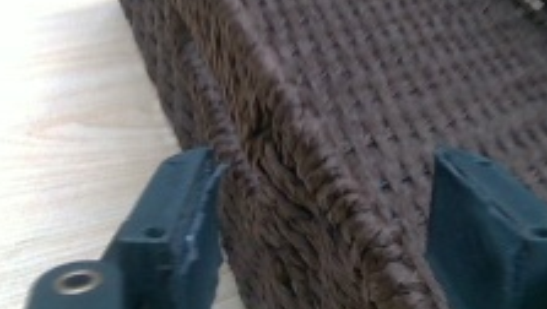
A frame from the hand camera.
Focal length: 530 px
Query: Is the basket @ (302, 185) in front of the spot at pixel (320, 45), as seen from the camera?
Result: Yep
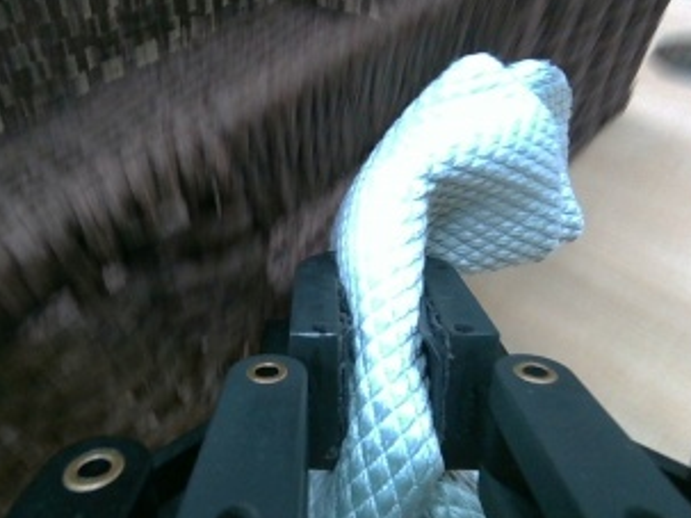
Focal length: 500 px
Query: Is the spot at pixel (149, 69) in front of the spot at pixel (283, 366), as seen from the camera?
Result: Nope
